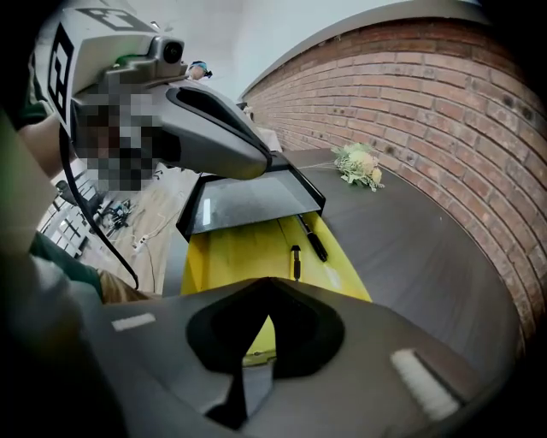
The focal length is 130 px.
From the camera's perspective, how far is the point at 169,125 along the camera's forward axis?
4.7 cm

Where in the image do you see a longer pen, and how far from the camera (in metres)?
[312,240], 0.196 metres

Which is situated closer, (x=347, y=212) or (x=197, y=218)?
(x=197, y=218)

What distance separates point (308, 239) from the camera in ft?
0.670

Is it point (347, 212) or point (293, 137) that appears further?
point (293, 137)

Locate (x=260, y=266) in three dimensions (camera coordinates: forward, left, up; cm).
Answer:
(18.2, 1.7, -7.5)

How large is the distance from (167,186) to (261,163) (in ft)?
9.307

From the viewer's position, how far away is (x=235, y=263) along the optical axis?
18.6cm

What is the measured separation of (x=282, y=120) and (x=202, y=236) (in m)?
1.525

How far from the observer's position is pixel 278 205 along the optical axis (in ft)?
0.624

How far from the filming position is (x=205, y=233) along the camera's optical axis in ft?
0.708

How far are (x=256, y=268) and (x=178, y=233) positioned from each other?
0.188 m

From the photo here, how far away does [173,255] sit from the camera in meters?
0.200

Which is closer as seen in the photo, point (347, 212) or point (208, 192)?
point (208, 192)

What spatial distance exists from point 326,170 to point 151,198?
8.941 feet

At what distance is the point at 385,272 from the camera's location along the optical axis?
157mm

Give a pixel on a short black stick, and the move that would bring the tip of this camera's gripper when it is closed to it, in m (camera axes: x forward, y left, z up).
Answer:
(294, 262), offset (0.065, -0.038, -0.012)

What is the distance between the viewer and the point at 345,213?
26.1 cm

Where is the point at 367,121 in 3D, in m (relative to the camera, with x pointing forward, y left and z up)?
(0.462, -0.459, 0.451)

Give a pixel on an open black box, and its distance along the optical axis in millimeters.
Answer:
(249, 201), 201 millimeters
